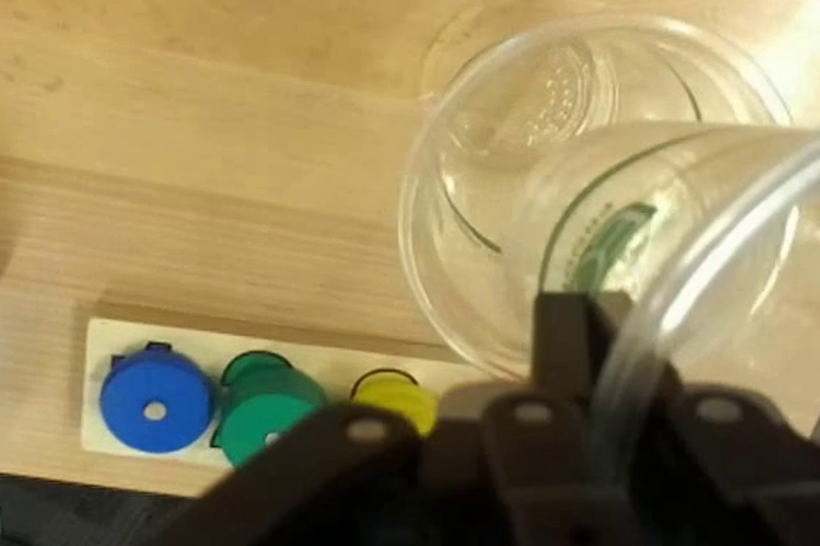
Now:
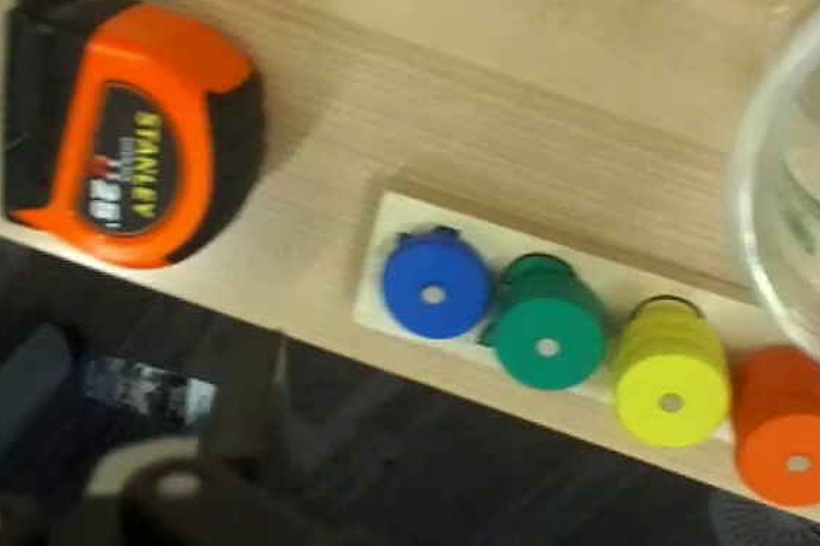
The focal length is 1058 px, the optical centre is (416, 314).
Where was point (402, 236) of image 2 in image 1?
[114, 359]
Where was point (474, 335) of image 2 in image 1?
[204, 441]
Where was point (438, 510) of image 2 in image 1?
out of view
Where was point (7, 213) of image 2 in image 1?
out of view
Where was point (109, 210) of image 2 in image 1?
out of view
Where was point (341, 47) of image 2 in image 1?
[19, 185]
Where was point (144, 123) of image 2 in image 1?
out of view
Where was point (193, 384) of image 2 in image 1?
out of view
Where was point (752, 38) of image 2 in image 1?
[411, 124]
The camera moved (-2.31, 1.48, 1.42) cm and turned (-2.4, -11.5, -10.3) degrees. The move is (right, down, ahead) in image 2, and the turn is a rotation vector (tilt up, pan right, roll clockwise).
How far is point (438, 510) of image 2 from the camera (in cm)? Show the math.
In image 1: out of view, so can't triangulate
Depth by eye ≈ 149.5 cm
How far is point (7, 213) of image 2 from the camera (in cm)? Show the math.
In image 1: out of view, so can't triangulate
Depth by eye ≈ 35.3 cm
